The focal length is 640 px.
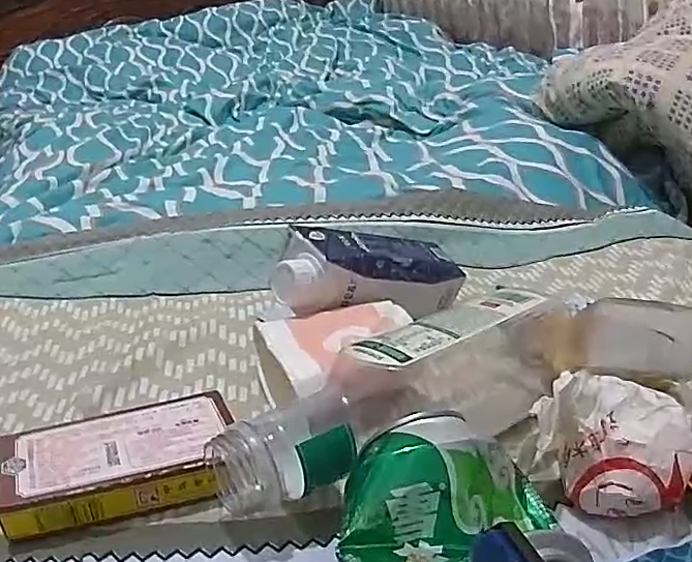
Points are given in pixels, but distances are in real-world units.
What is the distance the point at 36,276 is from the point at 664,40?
87.8 centimetres

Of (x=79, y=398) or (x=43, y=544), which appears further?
(x=79, y=398)

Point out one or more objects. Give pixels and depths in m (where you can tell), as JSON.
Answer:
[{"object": "small blue carton", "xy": [370, 279], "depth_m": 0.394}, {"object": "green can", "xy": [432, 528], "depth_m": 0.229}, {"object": "clear plastic bottle", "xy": [293, 461]}, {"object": "flat cardboard box", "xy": [117, 476], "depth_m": 0.260}, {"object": "pink paper cup", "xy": [324, 347]}, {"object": "scrunched white wrapper ball", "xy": [619, 445], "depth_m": 0.261}]

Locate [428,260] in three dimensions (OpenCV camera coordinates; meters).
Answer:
(0.056, -0.014, 0.424)

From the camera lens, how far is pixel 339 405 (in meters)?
0.270

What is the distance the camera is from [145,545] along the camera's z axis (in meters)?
0.252

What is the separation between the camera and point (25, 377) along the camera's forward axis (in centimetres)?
38.1

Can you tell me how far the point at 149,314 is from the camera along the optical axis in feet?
1.562

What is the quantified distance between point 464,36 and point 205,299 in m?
1.735

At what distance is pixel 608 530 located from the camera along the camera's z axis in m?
0.260

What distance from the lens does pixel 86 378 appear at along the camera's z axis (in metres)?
0.386

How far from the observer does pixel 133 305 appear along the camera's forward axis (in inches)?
19.31

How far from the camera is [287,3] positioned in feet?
7.065

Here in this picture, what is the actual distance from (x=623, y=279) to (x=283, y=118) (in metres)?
0.807

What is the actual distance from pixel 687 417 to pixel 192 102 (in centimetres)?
133.8

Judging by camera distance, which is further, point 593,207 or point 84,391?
point 593,207

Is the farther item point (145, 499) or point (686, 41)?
point (686, 41)

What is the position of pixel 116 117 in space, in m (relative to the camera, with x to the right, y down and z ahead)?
(-0.463, -0.352, 1.237)
